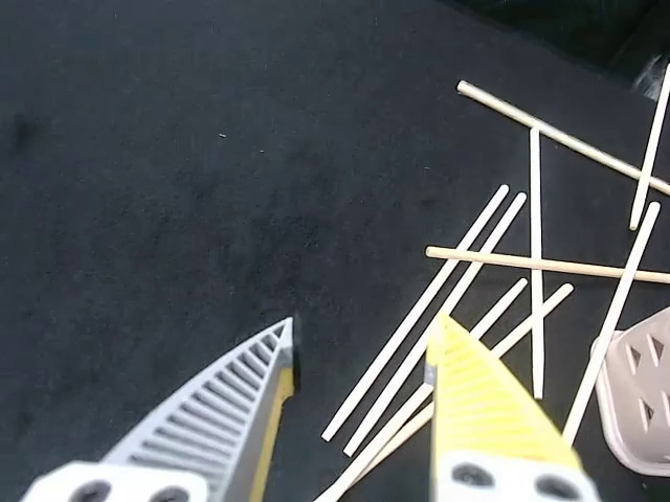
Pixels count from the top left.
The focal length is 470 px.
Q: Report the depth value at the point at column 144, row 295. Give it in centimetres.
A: It's roughly 25.9 cm from the lens.
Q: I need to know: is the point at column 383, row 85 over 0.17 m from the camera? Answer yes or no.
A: yes
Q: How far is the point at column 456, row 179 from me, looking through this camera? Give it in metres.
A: About 0.311 m.
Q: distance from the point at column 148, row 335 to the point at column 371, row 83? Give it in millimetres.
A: Approximately 228 mm.
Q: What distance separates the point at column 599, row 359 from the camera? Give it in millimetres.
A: That's 261 mm.
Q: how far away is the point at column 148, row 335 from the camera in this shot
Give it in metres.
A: 0.250 m, roughly.
